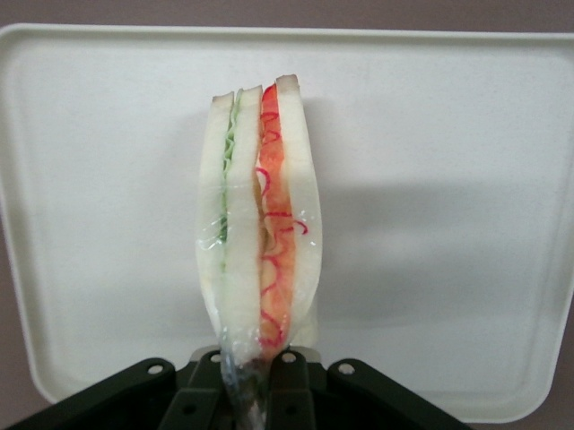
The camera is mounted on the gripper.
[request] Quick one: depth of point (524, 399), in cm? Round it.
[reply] About 27 centimeters from the camera.
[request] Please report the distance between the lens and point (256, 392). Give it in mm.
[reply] Maybe 109 millimeters.
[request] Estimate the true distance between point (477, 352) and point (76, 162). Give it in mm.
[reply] They're about 315 millimeters apart.
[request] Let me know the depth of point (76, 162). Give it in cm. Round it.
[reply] Estimated at 23 centimeters.
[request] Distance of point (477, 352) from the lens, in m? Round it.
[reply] Estimated at 0.26 meters.
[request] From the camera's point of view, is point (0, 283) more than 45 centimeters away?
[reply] No.
